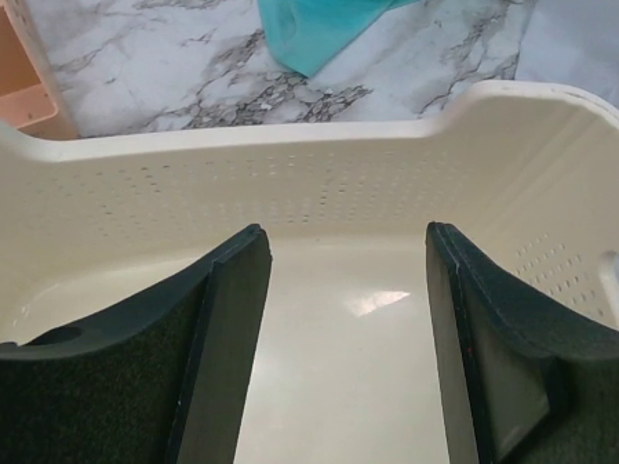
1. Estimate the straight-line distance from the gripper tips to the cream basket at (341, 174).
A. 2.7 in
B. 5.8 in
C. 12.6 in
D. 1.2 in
B.
